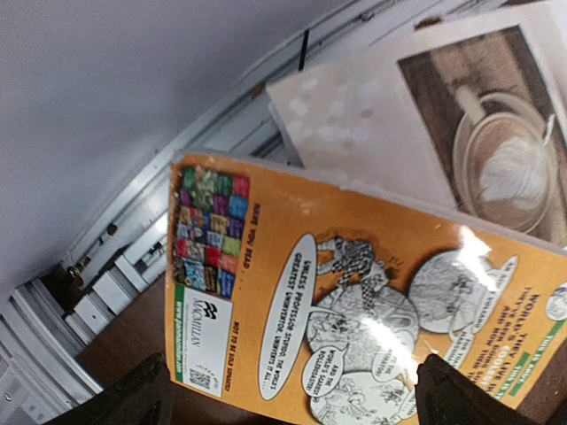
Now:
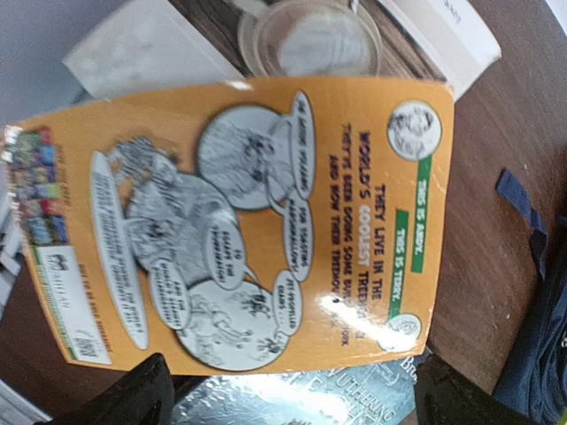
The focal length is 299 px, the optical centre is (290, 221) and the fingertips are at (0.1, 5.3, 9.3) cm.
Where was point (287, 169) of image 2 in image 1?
[473, 309]
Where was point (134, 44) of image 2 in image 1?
[354, 106]
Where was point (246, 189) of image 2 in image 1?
[437, 316]
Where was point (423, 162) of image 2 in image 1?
[558, 323]
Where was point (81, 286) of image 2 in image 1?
[224, 337]
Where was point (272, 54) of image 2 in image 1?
[476, 169]
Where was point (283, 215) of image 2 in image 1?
[453, 341]
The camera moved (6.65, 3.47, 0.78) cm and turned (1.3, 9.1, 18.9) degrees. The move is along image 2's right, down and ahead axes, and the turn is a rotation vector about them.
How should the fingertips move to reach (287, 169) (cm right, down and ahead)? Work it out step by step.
Match in image 1: (473, 309)
Lens distortion: too large to triangulate
Depth by eye: about 10.8 cm
Right of the camera = (x - centre x) * depth / focal length = (287 - 290) * 10.8 / 299 = -0.1 cm
Down from the camera = (y - centre y) * depth / focal length = (169 - 221) * 10.8 / 299 = -1.9 cm
Offset = (right, down, depth) - fingertips = (-0.1, -1.9, 10.8) - (0.1, 5.3, 9.3) = (-0.2, -7.2, 1.5) cm
Between the fingers? no
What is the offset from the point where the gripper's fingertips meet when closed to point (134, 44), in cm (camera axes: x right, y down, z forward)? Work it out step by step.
Match in image 1: (354, 106)
Lens distortion: too large to triangulate
Depth by eye: about 11.4 cm
Right of the camera: about -7.6 cm
Down from the camera: about -8.6 cm
Offset = (right, down, depth) - fingertips = (-7.6, -8.6, 11.4) - (0.1, 5.3, 9.3) = (-7.7, -13.9, 2.1) cm
Between the fingers? no
